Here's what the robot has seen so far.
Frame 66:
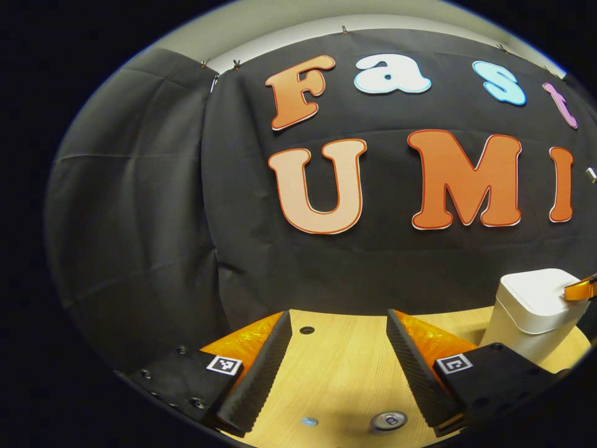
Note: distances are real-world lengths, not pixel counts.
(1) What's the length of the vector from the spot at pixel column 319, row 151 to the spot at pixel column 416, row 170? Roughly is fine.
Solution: 28 centimetres
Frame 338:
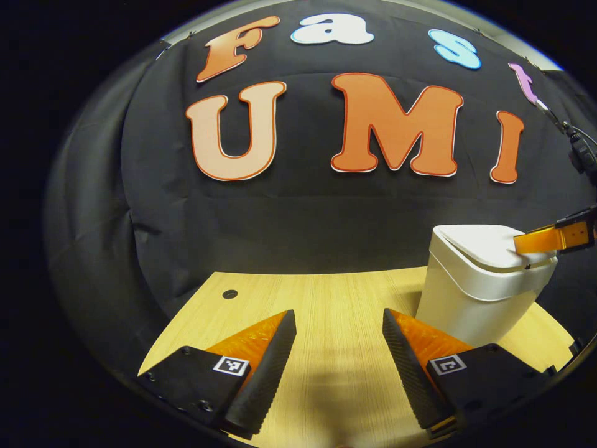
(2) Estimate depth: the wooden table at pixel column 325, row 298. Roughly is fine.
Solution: 54 centimetres
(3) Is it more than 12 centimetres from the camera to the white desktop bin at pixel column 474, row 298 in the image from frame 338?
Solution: Yes
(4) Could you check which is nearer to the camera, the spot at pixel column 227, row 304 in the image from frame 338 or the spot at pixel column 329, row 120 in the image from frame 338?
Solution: The spot at pixel column 329, row 120 in the image from frame 338
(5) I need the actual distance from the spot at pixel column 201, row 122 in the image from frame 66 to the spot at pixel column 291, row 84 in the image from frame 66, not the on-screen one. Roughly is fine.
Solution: 43 centimetres
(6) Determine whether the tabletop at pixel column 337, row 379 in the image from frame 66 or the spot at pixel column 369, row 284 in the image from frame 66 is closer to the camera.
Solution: The tabletop at pixel column 337, row 379 in the image from frame 66
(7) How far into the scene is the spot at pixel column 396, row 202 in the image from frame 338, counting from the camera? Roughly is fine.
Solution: 50 centimetres
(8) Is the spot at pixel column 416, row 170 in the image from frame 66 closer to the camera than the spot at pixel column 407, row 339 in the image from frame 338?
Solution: No
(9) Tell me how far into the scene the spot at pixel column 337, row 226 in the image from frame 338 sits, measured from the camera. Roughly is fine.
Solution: 56 centimetres
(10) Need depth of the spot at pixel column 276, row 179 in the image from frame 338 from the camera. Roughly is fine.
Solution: 51 centimetres
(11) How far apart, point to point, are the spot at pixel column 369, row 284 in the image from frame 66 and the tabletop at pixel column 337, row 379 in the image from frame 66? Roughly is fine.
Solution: 35 centimetres
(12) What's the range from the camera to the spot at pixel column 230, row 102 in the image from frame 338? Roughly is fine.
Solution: 42 centimetres
